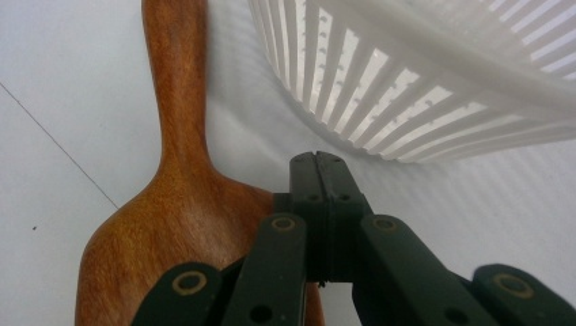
- Pick the nearer of the wooden paddle at (x=169, y=224) and the white basket at (x=435, y=75).
= white basket
- Which is nearer to us in this shot, the surface at (x=177, y=237) or the surface at (x=374, y=270)?
= surface at (x=374, y=270)
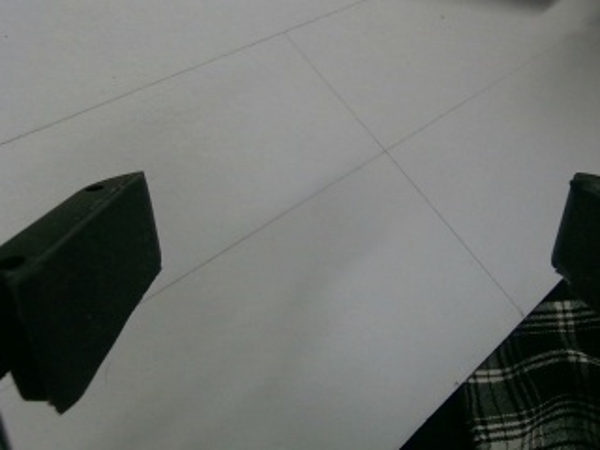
- Pick the nearer of the surface at (x=207, y=357) and the black-and-white checked sleeve at (x=569, y=394).
= surface at (x=207, y=357)
- Which is nearer to us in this shot, the surface at (x=216, y=120) or the surface at (x=435, y=57)?
= surface at (x=216, y=120)
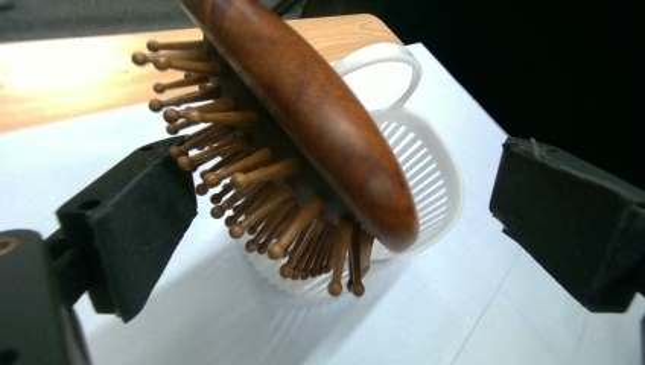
- Pick the nearer of the surface at (x=88, y=116) and the surface at (x=420, y=259).
= surface at (x=88, y=116)
